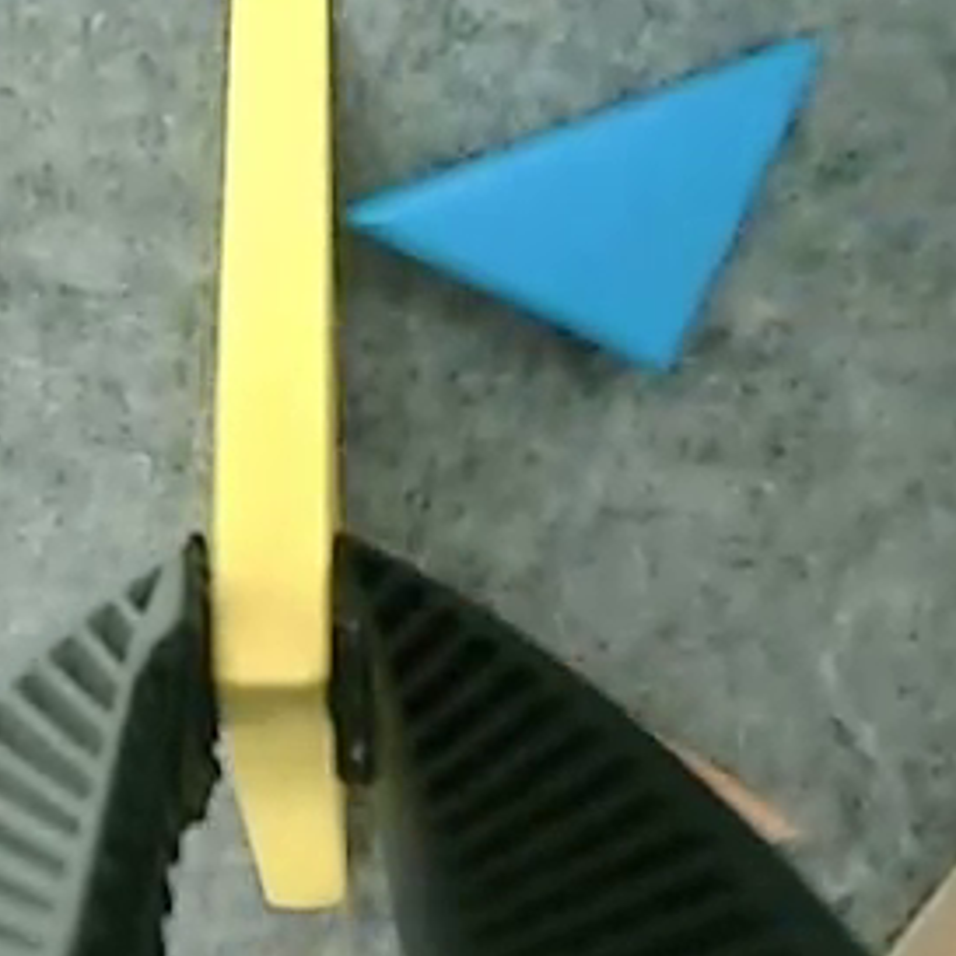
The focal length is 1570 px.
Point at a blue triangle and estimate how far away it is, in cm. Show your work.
Location: (607, 204)
Edge pixels: (578, 119), (671, 365)
Apparent size = sqrt((671 - 578)^2 + (365 - 119)^2) = 263 px
Physical size: about 2.3 cm
Depth = focal length * physical size / apparent size = 1570 * 2.3 / 263 = 13.7 cm
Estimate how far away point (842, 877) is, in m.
0.157
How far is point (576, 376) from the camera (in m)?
0.141
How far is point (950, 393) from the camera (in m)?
0.144
